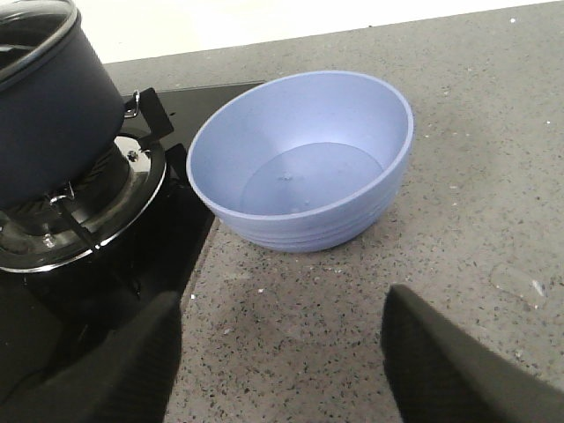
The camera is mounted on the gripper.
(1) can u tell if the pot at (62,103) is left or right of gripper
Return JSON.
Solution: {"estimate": "left"}
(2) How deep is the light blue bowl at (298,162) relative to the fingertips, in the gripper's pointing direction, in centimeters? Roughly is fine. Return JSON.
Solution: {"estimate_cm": 24}
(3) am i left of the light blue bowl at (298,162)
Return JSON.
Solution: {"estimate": true}
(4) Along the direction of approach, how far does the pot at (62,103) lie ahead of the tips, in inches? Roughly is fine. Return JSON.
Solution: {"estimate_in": 8}
